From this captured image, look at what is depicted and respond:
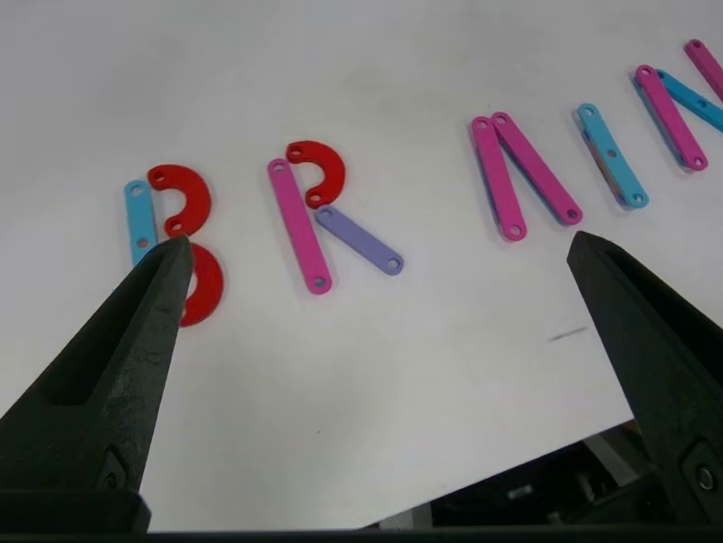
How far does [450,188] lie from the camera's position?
436 millimetres

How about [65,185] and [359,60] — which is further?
[359,60]

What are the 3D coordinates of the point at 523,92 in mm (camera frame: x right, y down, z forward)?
(163, -179, 489)

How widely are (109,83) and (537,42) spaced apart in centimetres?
43.9

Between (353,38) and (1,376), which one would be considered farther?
(353,38)

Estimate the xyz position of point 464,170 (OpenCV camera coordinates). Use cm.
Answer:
(9.3, -9.2, 44.5)

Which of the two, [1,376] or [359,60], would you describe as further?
[359,60]

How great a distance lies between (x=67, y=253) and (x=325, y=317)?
21.5 centimetres

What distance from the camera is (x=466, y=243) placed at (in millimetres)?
415

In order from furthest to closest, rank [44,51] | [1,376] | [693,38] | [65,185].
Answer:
[693,38]
[44,51]
[65,185]
[1,376]

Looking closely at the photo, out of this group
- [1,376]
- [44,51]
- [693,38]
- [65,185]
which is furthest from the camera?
[693,38]

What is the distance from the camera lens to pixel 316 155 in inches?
17.03

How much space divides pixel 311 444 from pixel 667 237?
0.353 m

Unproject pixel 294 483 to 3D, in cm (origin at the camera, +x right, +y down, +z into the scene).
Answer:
(-4.6, 14.5, 33.1)

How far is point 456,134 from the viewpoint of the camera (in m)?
0.461

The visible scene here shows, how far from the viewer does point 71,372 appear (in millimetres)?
82

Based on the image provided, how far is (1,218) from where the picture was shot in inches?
15.36

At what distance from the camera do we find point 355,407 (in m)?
0.355

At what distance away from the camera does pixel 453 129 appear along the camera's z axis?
0.463 metres

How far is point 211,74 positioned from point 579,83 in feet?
1.219

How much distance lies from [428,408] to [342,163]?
0.720 feet

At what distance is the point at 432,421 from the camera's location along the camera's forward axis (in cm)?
35.6

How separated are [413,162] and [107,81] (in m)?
0.304
